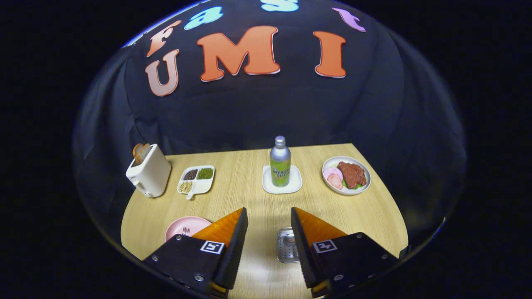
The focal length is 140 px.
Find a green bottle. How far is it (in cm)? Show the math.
Pixel: (280, 162)
Edges: (269, 161), (291, 161)
Size in the image = 291 − 269 = 22 px
Real size ≈ 6.0 cm
Depth = focal length × real size ÷ size in the image = 140 × 6.0 ÷ 22 = 38.2 cm
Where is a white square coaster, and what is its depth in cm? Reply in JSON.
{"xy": [296, 184], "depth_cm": 46.3}
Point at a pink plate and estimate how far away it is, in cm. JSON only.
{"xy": [188, 223], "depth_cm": 31.9}
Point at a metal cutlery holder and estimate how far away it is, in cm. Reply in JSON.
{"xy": [286, 245], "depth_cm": 26.0}
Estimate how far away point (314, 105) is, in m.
0.58
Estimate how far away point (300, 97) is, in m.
0.55
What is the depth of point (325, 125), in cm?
64.7
